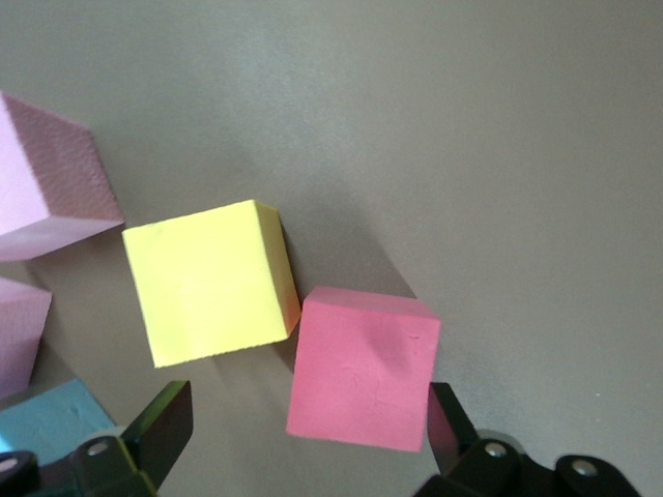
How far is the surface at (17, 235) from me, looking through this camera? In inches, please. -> Maybe 7.3 inches.
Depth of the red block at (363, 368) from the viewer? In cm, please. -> Roughly 17.3 centimeters from the viewpoint.
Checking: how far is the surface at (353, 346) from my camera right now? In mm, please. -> 172 millimeters from the camera.
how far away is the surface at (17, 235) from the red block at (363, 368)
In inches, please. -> Looks like 6.7 inches.
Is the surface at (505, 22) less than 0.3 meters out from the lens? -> yes
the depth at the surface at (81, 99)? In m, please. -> It's roughly 0.233 meters from the lens.
